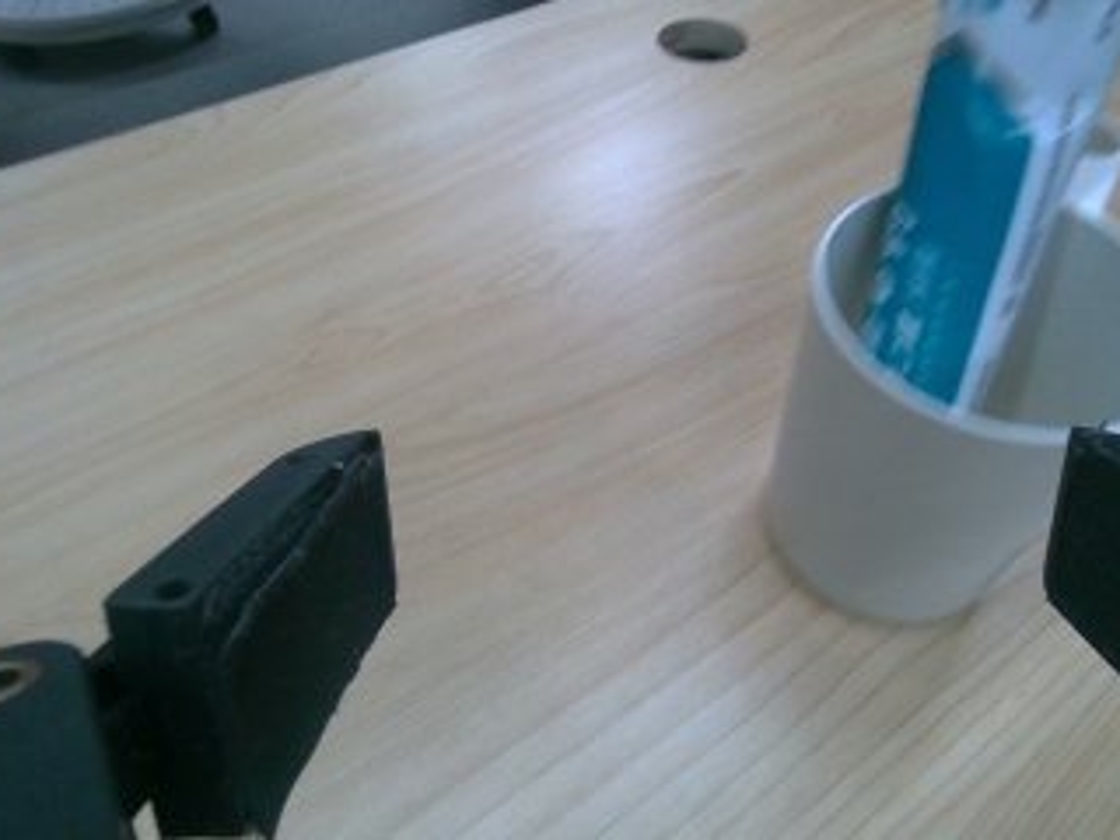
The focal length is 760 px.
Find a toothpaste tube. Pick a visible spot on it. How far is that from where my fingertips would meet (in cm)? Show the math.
Where the fingertips would meet: at (702, 470), depth: about 11.4 cm
Toothpaste tube: at (1027, 61), depth: about 14.4 cm
Forward = object depth - fingertip depth = 14.4 - 11.4 = 3.0 cm
Right of the fingertips: about 6.5 cm
Down from the fingertips: about -7.6 cm
Straight-line distance = sqrt(forward^2 + right^2 + down^2) = sqrt(3.0^2 + 6.5^2 + (-7.6)^2) = 10.4 cm
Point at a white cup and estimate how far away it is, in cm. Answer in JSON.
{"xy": [911, 484], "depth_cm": 15.8}
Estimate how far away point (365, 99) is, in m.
0.371
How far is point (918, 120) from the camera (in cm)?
15.7
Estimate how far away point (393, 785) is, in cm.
18.7
